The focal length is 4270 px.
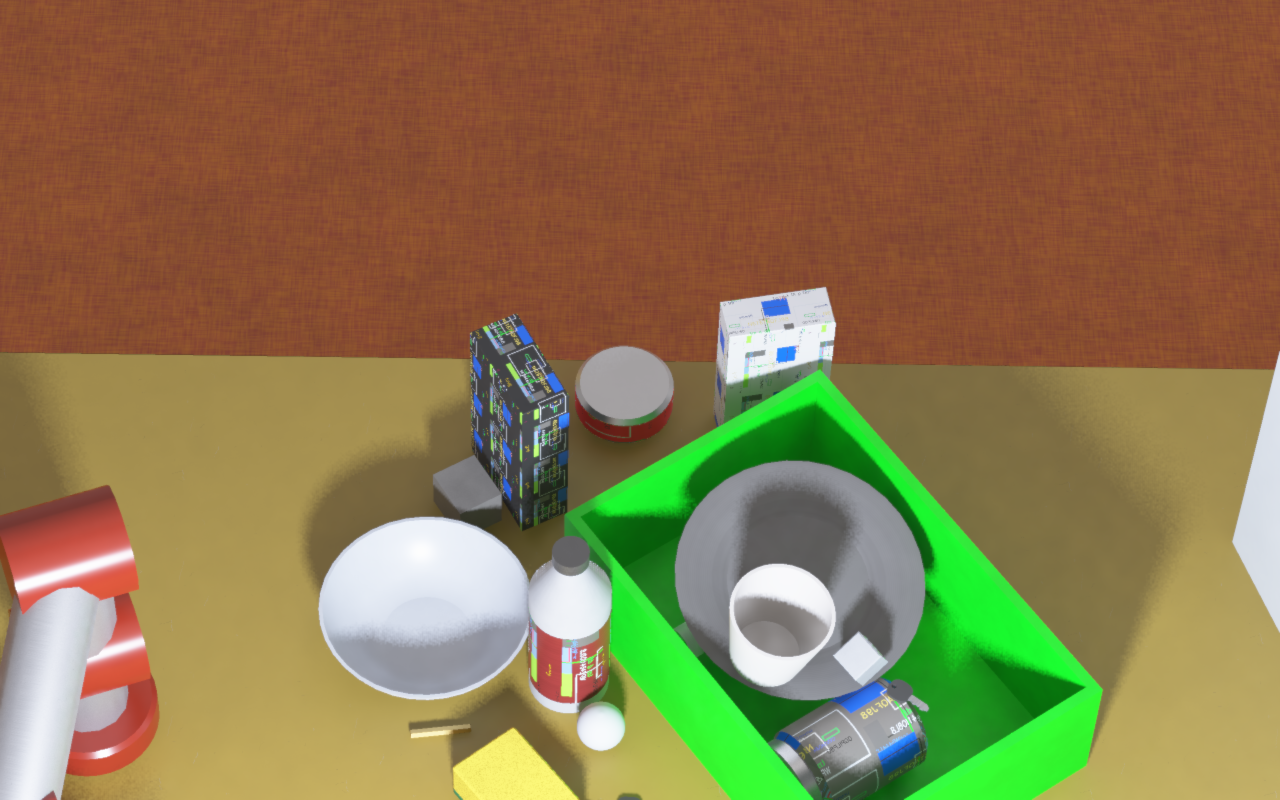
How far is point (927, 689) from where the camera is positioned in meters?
3.546

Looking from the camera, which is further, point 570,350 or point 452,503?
point 570,350

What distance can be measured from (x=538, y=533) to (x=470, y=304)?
3.752 ft

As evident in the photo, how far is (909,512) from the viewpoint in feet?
11.642

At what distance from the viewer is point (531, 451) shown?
354.0 centimetres

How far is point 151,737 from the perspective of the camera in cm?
349.5

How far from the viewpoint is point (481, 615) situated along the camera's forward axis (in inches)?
140.74

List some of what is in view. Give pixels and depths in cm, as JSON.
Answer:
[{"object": "plate", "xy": [815, 540], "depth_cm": 351.5}]

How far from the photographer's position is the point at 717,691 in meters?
3.404

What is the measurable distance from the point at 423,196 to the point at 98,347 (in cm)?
41.3

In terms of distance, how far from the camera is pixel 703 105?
492.0 centimetres

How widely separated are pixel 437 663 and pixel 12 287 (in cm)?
135.4

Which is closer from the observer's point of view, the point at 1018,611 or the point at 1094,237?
the point at 1018,611

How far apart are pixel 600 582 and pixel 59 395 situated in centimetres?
56.7

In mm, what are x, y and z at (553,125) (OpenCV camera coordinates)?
(-99, -315, 4898)

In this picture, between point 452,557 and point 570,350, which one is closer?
point 452,557

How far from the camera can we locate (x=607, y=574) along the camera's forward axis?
347.9 cm

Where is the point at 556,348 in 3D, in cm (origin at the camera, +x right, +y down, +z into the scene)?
(-9.2, -5.7, 471.6)
